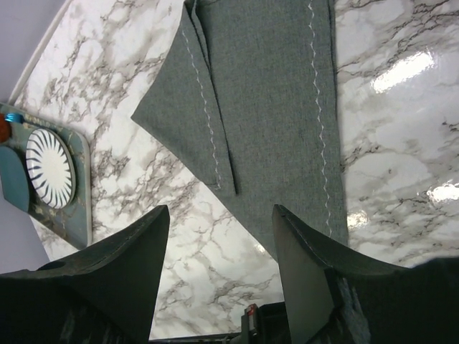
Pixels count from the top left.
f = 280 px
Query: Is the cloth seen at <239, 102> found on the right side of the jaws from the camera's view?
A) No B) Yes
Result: B
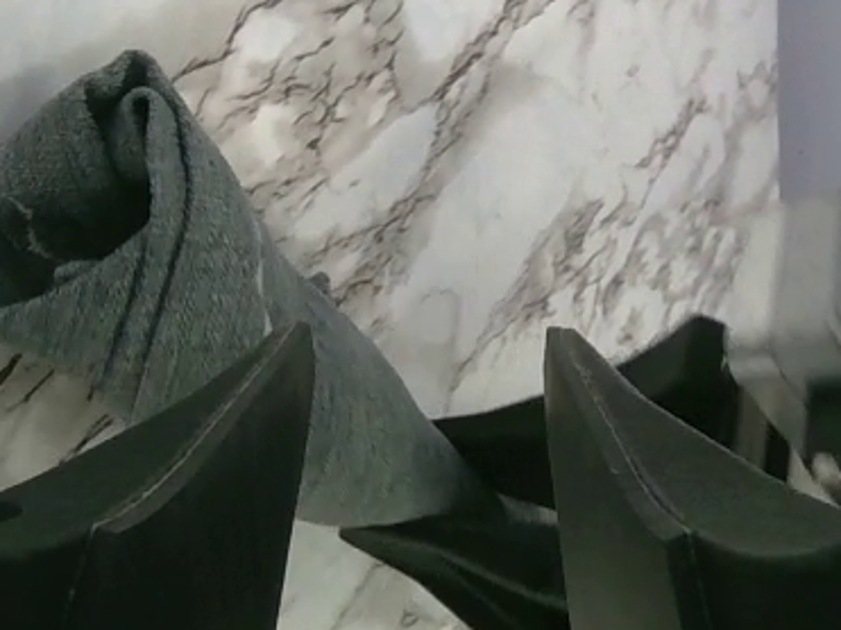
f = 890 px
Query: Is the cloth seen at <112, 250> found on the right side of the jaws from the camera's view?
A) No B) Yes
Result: A
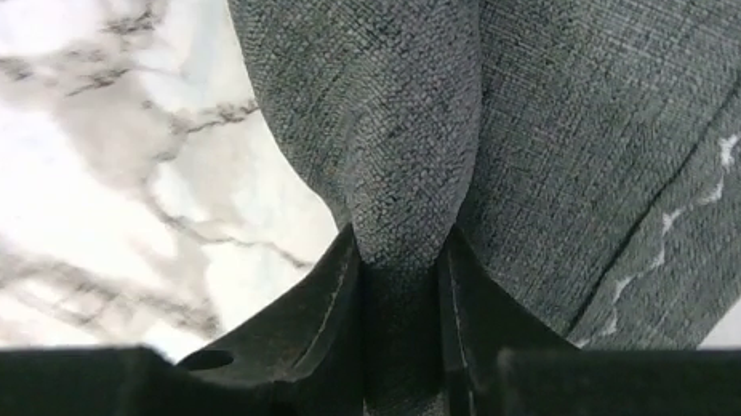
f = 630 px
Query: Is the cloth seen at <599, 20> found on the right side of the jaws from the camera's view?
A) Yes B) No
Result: A
